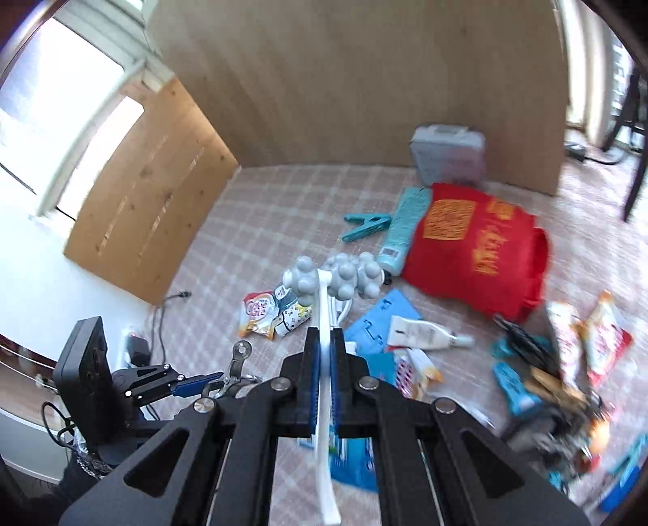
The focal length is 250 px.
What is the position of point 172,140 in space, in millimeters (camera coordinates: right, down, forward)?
(-306, -260, 382)

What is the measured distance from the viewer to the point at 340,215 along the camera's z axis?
0.280 meters

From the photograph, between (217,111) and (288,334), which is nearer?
(288,334)

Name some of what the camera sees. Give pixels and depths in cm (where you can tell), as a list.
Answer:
- grey case (448, 156): 17.6 cm
- teal bottle (405, 227): 21.6 cm
- massage roller (324, 320)
- lotion tube (425, 338): 17.3 cm
- red bag (474, 247): 14.6 cm

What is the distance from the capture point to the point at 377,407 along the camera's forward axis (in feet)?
0.215

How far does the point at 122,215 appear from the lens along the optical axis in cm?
35.9

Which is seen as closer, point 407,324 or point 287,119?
point 407,324

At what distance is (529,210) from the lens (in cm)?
16.6

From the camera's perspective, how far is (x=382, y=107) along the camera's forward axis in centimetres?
20.4

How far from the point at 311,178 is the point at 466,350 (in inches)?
11.39

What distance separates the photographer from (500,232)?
0.463 ft

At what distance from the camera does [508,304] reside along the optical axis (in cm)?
12.6

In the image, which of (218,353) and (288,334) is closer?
(288,334)

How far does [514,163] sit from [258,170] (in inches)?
16.20

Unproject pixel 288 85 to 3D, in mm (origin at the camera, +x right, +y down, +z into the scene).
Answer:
(-43, -219, 235)

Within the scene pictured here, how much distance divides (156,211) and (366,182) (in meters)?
0.405

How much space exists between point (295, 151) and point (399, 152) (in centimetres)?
17.0

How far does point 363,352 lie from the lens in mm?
198
